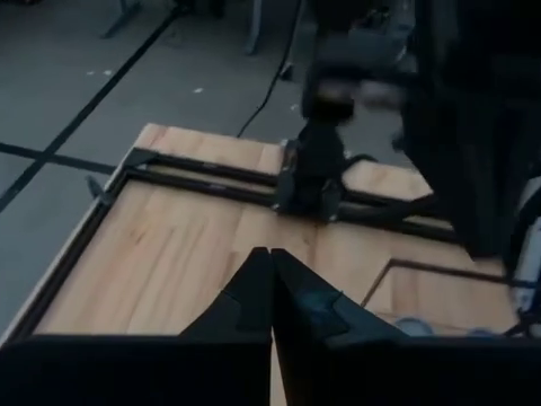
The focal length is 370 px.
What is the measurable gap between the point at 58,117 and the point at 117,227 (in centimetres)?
202.2

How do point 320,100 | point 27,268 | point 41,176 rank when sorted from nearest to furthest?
point 320,100, point 27,268, point 41,176

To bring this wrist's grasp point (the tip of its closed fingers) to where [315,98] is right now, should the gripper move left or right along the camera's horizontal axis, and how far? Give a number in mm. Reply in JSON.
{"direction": "right", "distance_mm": 22}

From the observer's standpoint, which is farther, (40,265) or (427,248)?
(40,265)

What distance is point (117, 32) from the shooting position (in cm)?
308.2

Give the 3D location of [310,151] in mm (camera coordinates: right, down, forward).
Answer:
(66, -87, 628)

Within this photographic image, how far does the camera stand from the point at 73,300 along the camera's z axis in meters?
0.555

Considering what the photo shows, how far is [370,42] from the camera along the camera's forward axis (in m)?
0.178

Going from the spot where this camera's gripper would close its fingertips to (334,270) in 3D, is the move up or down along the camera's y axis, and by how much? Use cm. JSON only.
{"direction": "down", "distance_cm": 9.7}

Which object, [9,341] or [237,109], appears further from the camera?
[237,109]

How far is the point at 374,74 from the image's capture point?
0.614ft

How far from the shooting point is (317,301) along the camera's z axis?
0.073 metres

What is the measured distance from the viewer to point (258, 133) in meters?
2.269

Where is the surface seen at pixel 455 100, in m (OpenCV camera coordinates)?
(0.087, -0.048, 0.178)

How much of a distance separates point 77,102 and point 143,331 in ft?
7.661

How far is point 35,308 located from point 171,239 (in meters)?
0.240

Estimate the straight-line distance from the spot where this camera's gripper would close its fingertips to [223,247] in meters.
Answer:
0.557

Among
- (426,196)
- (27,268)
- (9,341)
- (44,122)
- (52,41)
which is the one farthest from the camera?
(52,41)

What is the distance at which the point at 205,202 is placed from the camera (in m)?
0.729

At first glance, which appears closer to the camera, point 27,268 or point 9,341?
point 9,341

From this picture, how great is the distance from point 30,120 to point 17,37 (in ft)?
4.212

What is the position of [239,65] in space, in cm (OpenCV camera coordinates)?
(-24.4, -106.0, 282.2)

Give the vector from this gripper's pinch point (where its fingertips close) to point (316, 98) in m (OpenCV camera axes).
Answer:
(0.022, -0.076, 0.088)

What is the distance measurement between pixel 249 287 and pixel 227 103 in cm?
251.2

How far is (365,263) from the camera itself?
26.12 inches

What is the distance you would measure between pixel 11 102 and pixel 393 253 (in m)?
2.697

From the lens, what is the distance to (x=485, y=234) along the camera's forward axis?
18.0 centimetres
